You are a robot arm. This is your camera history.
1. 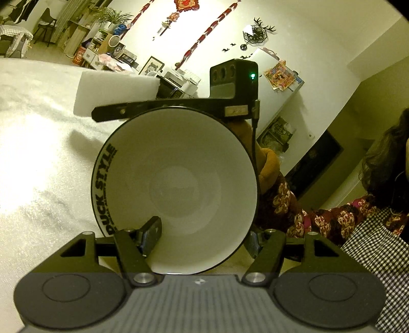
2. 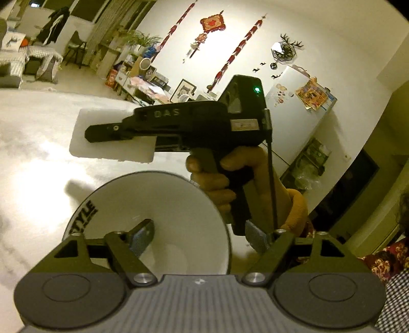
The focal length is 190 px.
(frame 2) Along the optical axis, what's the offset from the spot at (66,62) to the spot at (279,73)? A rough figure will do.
about -0.9 metres

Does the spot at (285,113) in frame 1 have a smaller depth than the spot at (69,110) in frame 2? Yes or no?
no

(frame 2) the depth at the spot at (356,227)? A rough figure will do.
about 2.3 metres

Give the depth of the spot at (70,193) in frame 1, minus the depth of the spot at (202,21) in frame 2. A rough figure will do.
-2.4 metres

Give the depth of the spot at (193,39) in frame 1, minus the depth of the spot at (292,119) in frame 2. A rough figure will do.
0.7 metres

